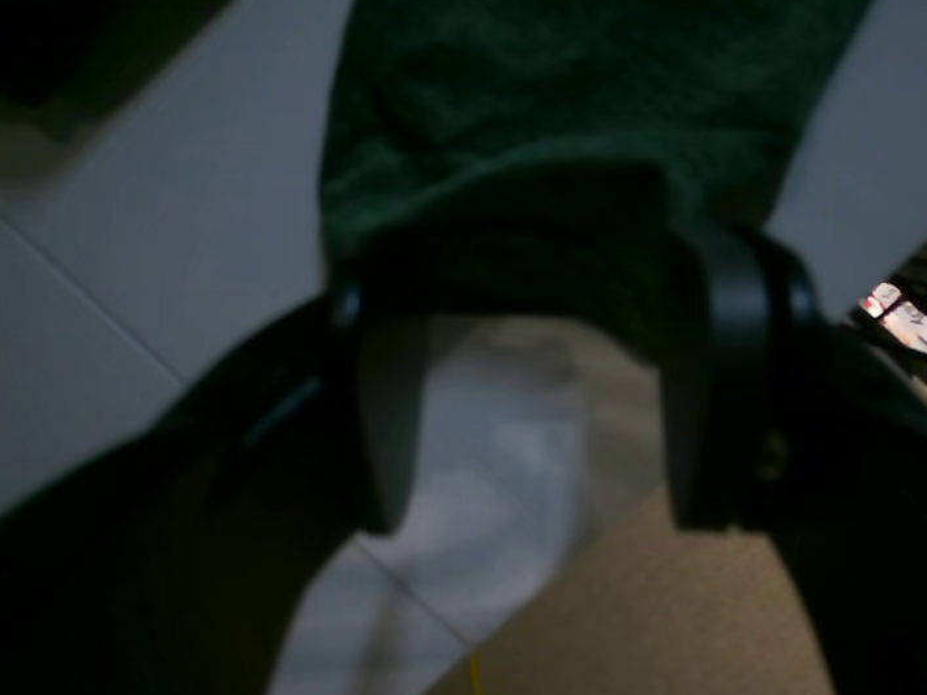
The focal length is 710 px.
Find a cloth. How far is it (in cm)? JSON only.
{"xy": [609, 13], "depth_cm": 14.9}
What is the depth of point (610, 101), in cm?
15.3
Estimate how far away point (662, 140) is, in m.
0.149
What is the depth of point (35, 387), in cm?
18.4
